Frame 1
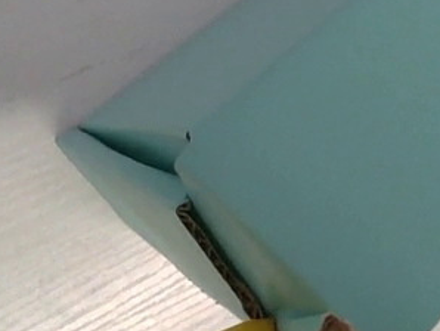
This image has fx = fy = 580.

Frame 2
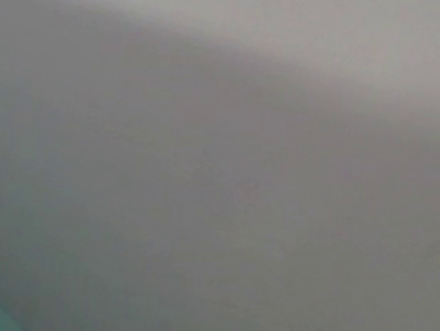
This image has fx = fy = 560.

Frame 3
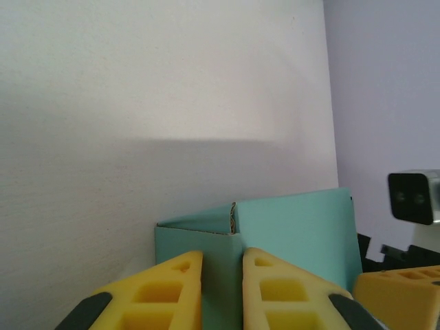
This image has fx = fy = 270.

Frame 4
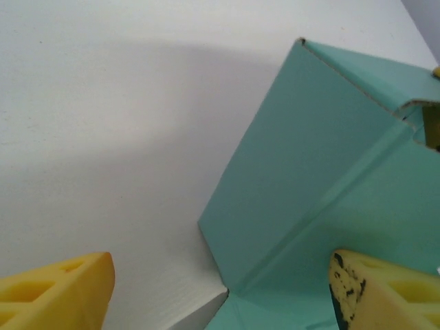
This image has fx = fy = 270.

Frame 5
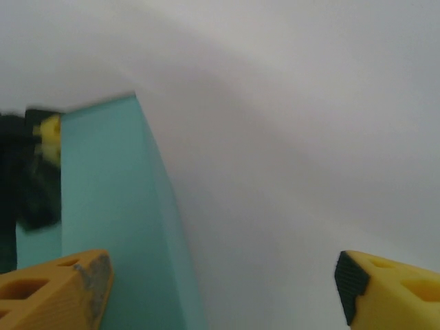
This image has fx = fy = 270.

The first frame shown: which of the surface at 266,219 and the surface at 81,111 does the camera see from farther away surface at 81,111
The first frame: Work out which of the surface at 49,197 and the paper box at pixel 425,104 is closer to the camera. paper box at pixel 425,104
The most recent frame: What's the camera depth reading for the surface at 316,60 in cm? 24.5
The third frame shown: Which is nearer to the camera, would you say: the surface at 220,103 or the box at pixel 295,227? box at pixel 295,227
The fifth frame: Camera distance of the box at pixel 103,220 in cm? 10.6
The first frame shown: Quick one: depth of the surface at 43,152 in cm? 17.1
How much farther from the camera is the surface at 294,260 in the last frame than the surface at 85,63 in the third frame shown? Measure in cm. 11.9
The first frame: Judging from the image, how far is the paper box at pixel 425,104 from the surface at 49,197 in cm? 12.3
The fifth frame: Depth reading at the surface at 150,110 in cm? 25.0
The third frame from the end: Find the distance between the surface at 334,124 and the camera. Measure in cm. 67.1
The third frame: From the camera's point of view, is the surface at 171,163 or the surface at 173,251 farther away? surface at 171,163
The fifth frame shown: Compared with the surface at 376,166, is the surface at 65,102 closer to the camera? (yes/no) No
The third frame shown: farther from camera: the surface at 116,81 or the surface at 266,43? surface at 266,43
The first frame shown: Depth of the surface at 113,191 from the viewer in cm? 14.2
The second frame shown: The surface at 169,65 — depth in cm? 22.7
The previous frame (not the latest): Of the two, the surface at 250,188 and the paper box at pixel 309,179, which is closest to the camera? paper box at pixel 309,179
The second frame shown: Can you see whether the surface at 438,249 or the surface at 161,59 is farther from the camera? surface at 161,59
